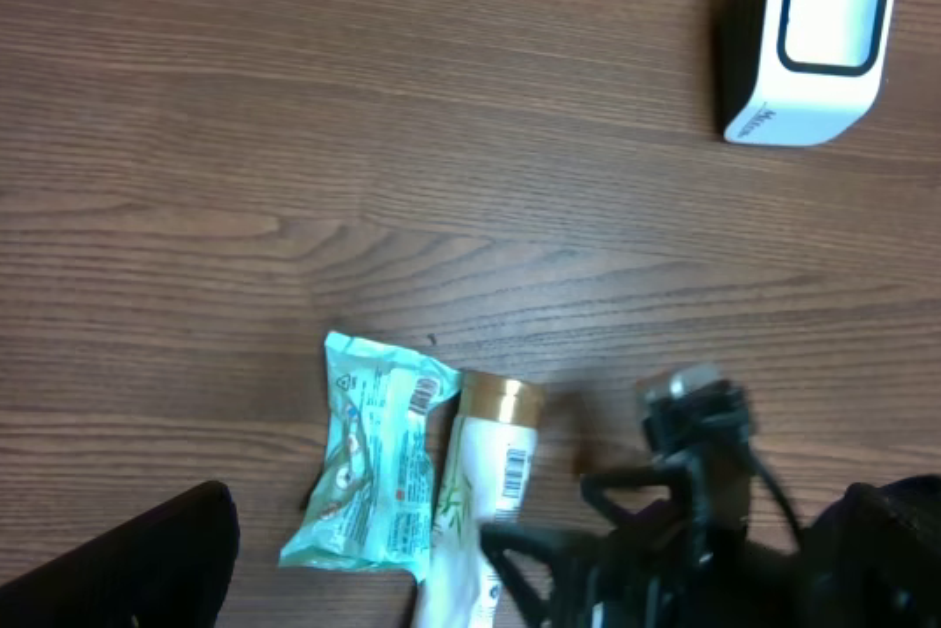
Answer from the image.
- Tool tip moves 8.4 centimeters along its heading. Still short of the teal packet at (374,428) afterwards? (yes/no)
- yes
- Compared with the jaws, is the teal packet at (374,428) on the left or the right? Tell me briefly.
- Left, I think.
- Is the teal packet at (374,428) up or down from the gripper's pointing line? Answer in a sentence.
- Move down.
